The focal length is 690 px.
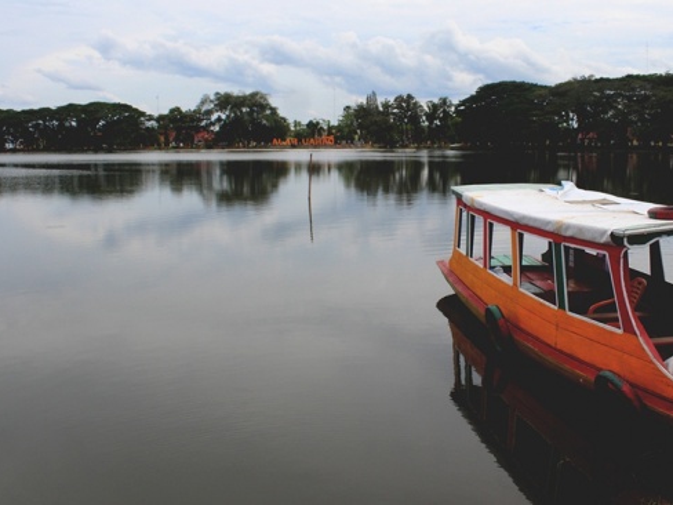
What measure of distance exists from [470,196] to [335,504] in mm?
7682

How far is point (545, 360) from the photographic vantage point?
9.83 metres

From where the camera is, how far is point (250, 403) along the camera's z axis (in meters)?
10.2

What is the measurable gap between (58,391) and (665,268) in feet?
47.8

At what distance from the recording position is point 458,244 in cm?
1431

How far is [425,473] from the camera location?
320 inches

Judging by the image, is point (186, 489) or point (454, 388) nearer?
point (186, 489)

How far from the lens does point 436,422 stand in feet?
31.2

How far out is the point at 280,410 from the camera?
390 inches

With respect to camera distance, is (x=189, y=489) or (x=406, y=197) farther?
(x=406, y=197)

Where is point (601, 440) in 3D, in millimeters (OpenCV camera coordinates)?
(3447, 2445, 8794)

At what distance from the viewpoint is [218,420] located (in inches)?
380

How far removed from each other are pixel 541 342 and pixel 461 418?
1.64 metres

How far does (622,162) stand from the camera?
6809 cm

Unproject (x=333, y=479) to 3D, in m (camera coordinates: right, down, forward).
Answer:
(-0.04, 2.64, 8.05)

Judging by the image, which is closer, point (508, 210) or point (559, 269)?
point (559, 269)

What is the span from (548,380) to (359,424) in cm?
333

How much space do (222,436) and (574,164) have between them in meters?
63.1

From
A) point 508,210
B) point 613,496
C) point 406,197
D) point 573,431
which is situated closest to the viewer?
point 613,496

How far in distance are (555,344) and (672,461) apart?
7.15ft

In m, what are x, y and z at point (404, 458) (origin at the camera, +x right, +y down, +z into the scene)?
(0.84, 2.54, 8.47)

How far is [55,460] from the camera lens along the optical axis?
8.64 meters

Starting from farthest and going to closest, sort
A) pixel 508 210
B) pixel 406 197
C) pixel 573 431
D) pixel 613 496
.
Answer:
pixel 406 197 → pixel 508 210 → pixel 573 431 → pixel 613 496
